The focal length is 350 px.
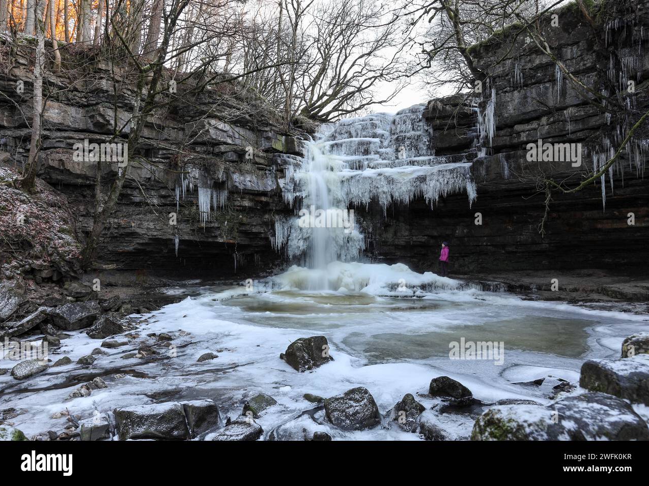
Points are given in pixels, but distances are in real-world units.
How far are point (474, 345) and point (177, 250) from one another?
917cm

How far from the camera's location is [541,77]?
9.59 metres

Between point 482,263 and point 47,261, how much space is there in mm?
13017

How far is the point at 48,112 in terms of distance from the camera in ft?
31.3

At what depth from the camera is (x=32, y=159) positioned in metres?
8.55

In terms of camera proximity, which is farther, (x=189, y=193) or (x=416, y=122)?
(x=416, y=122)

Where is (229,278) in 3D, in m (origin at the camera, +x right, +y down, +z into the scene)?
(-3.42, 1.30, 12.78)

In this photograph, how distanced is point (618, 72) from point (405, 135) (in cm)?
612

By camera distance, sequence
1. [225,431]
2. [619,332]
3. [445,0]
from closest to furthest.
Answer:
[225,431] → [445,0] → [619,332]

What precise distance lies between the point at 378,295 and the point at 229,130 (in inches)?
288

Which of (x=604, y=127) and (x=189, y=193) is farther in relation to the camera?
(x=189, y=193)

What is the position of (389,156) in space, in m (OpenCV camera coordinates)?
(2.42, -3.23, 13.11)

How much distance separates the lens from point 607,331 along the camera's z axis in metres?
6.06

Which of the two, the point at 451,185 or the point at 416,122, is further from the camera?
the point at 416,122

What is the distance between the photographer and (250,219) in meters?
11.8

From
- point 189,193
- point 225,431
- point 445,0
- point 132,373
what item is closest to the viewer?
point 225,431

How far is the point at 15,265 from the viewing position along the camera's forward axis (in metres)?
7.50

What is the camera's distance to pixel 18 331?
5.51 metres

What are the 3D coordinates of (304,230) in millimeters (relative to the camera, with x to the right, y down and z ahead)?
(-729, -459, 12973)

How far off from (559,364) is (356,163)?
10.1 metres

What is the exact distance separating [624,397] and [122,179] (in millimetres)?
9263

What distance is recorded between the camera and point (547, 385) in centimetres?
364
